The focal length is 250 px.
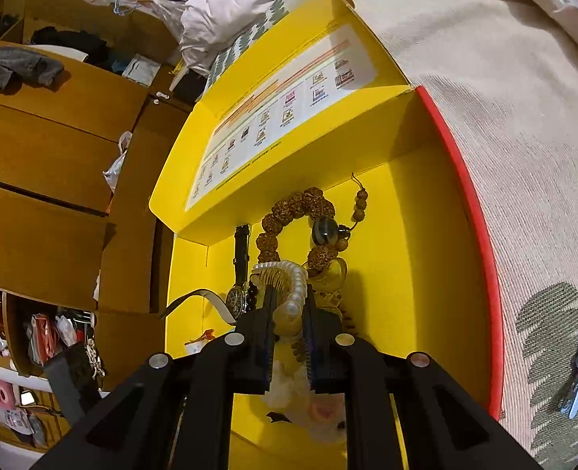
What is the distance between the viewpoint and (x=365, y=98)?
0.14 meters

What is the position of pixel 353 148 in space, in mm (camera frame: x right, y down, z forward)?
(45, -61, 163)

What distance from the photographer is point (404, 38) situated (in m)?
0.16

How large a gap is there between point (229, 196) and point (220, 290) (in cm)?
12.6

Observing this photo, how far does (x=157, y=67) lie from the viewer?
49.43 inches

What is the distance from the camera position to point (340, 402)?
0.10m

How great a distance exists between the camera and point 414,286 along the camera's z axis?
13.4 cm

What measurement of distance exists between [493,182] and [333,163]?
0.383ft

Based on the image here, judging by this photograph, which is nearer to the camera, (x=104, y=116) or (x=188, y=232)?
(x=188, y=232)

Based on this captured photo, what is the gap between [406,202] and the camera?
6.01 inches

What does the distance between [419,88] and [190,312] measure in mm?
337

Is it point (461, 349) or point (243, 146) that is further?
point (243, 146)

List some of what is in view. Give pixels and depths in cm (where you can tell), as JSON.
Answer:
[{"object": "knobbly brown seed-bead bracelet", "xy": [292, 210]}, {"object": "dark-strapped wristwatch", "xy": [238, 298], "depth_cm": 24.0}]

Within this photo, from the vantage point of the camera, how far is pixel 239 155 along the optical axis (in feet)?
0.81

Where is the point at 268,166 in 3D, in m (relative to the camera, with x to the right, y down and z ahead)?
(-0.017, -0.054, 0.191)

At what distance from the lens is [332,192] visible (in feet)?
0.66

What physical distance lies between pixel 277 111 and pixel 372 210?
0.449 feet

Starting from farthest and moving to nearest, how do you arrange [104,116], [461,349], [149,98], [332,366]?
[149,98], [104,116], [461,349], [332,366]
